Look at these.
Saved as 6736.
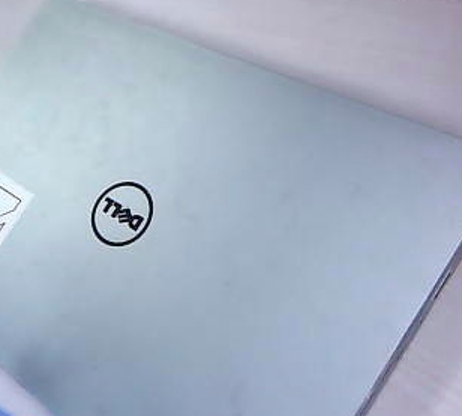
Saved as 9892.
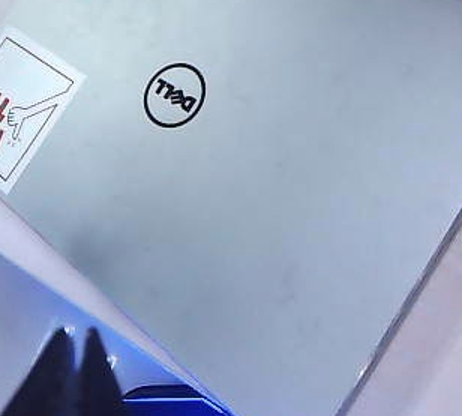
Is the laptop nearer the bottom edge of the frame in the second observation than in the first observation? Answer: no
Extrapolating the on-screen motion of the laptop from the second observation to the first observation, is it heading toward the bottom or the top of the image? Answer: the bottom
